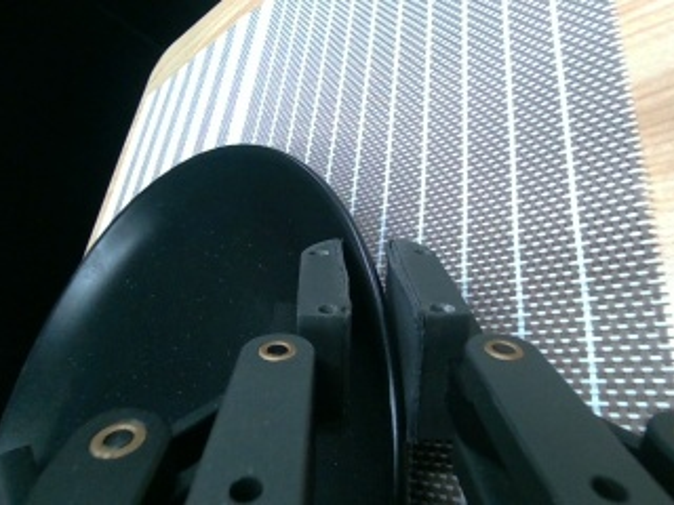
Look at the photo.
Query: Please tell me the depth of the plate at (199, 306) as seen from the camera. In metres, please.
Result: The z-distance from the camera to the plate at (199, 306) is 0.178 metres.
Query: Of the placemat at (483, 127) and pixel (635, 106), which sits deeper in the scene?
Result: Measured from the camera, the farther of the placemat at (483, 127) and pixel (635, 106) is the placemat at (483, 127).
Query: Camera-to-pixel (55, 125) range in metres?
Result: The distance between the camera and pixel (55, 125) comes out to 0.892 metres.
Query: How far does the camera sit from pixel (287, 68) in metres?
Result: Seen from the camera, pixel (287, 68) lies at a depth of 0.212 metres.
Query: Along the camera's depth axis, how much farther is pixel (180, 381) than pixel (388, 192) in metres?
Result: Pixel (180, 381) sits deeper in the scene than pixel (388, 192), by 0.034 metres.
